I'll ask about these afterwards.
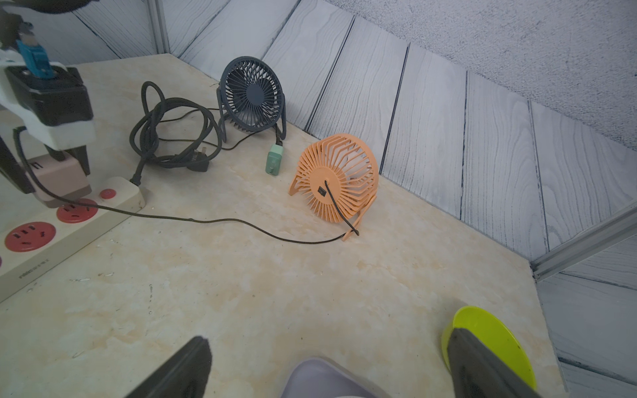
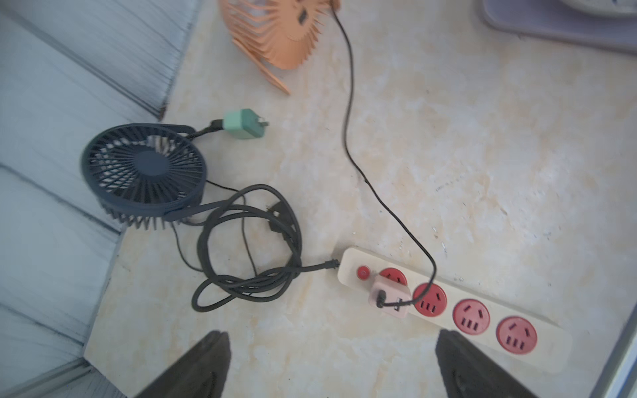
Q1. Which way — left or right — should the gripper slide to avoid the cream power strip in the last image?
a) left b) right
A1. a

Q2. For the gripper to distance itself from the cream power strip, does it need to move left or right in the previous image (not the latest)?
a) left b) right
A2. b

